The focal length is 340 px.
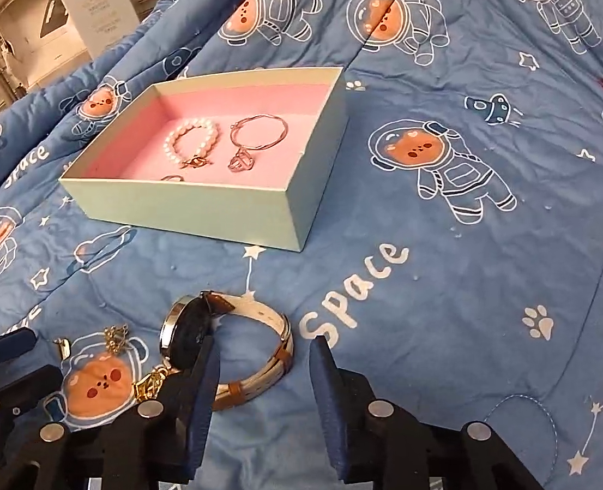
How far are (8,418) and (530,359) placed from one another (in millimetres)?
274

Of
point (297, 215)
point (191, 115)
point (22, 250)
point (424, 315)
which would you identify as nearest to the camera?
point (424, 315)

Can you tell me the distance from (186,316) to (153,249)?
83 millimetres

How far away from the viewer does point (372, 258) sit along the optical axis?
0.183 metres

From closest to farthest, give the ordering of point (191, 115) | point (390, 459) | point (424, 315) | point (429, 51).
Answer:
point (390, 459)
point (424, 315)
point (429, 51)
point (191, 115)

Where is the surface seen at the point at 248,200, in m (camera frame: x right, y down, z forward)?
(-0.027, -0.023, 0.170)

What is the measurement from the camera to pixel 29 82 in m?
0.793

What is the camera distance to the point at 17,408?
0.115 meters

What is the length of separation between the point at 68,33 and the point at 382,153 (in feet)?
4.604

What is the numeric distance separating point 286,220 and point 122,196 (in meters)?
0.119

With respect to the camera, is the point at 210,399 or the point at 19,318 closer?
the point at 210,399

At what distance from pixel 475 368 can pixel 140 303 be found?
191 millimetres

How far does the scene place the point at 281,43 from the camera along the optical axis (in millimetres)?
309

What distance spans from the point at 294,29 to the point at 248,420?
0.343 m

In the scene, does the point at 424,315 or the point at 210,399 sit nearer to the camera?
the point at 210,399

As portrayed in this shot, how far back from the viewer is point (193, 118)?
32.1 centimetres

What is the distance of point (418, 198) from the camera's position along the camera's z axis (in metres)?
0.203

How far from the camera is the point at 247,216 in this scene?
0.593ft

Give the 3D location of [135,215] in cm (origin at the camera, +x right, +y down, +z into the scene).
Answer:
(-11.8, -2.2, 21.9)

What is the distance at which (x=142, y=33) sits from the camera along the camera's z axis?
34.9cm

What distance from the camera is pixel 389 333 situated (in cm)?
15.5

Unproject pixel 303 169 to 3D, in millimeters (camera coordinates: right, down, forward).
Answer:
(1, -40, 177)

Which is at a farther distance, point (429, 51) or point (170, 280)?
point (429, 51)
